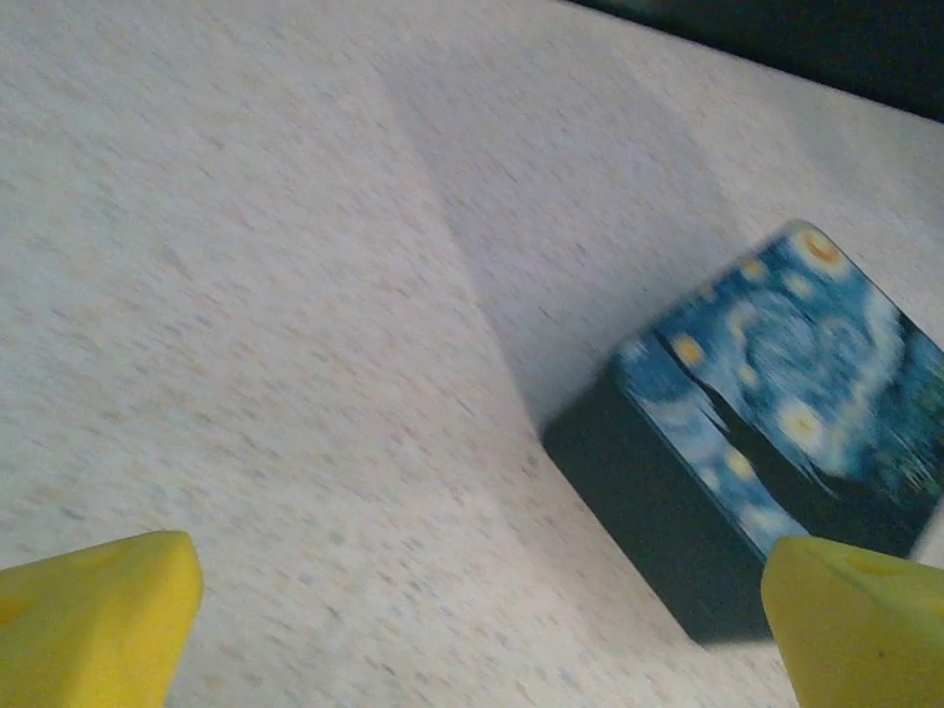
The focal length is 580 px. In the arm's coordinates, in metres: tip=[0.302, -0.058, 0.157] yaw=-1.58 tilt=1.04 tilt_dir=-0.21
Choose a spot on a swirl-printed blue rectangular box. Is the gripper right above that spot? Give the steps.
Swirl-printed blue rectangular box: at (775, 412)
Spot straight below the gripper: (356, 635)
Error right in the image ≈ 0.146 m
Error up in the image ≈ 0.078 m
Image right, in the arm's axes = (cos(yaw), sin(yaw)) = (cos(-1.58), sin(-1.58)) = (-0.009, -1.000)
Image up, in the arm's axes = (-sin(yaw), cos(yaw)) = (1.000, -0.009)
Move = error right × image right + error up × image up = 0.146 × (-0.009, -1.000) + 0.078 × (1.000, -0.009) = (0.077, -0.147) m
Target = tip + move = (0.302, -0.058) + (0.077, -0.147) = (0.379, -0.205) m
Distance to move = √(0.077² + (-0.147)²) = 0.166 m
Lined up (within 0.02 m)? 0.166 ≥ 0.02, so no
